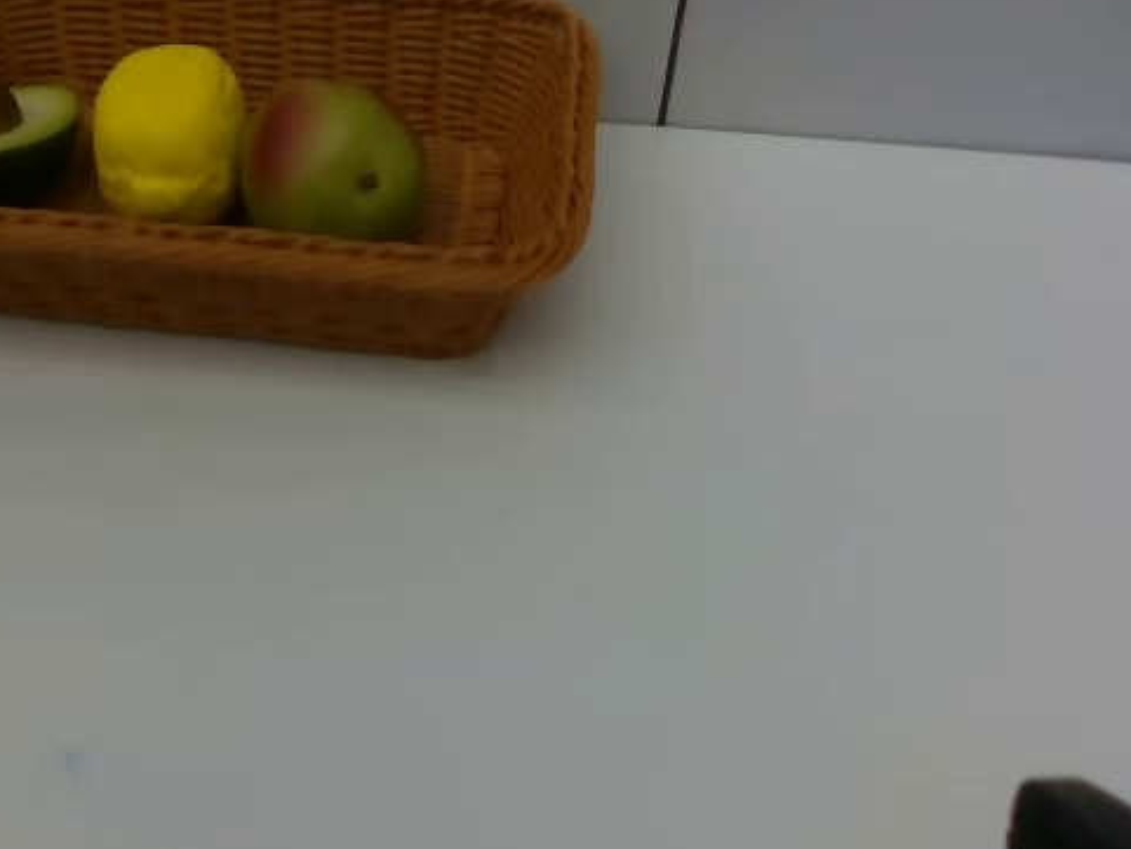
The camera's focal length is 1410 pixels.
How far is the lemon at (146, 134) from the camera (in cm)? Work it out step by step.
Physical span ≈ 5.3 cm
Edges: (95, 134), (241, 134)
Span in the image = 241 − 95 = 146 px
Distance = focal length × physical span / span in the image = 1410 × 5.3 / 146 = 51.2 cm
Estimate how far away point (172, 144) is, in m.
0.51
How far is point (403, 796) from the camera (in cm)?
39.9
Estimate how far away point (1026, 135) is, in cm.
63.2
